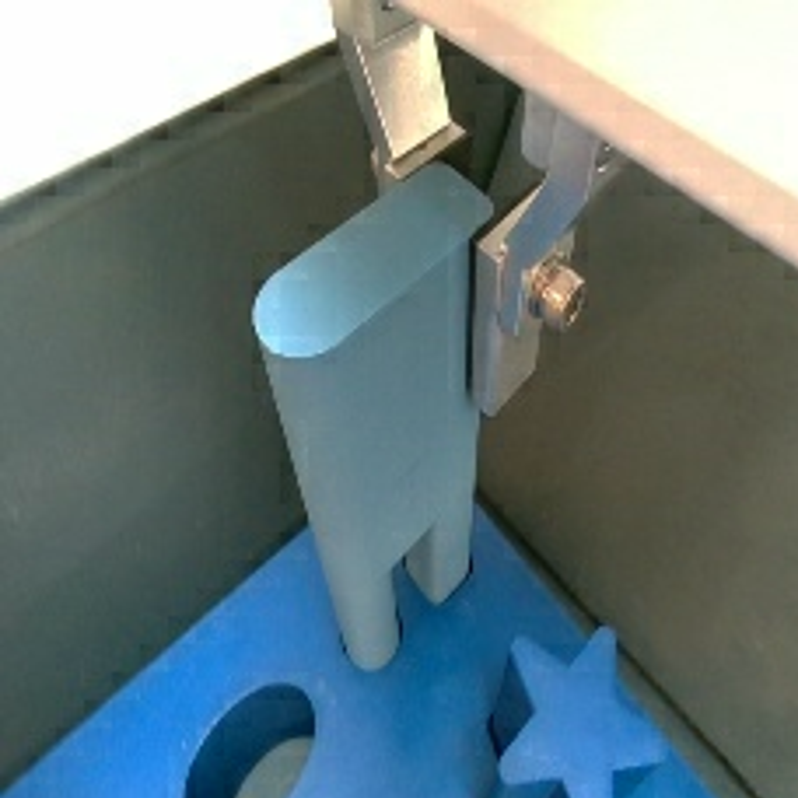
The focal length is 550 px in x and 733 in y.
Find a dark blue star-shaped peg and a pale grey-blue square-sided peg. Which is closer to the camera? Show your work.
Dark blue star-shaped peg: pixel (572, 743), depth ≈ 13.7 cm
Pale grey-blue square-sided peg: pixel (362, 334), depth ≈ 11.1 cm
Comparison: 11.1 < 13.7
Closer to the camera: pale grey-blue square-sided peg
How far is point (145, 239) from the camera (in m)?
0.186
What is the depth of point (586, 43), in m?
0.068
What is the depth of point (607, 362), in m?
0.251
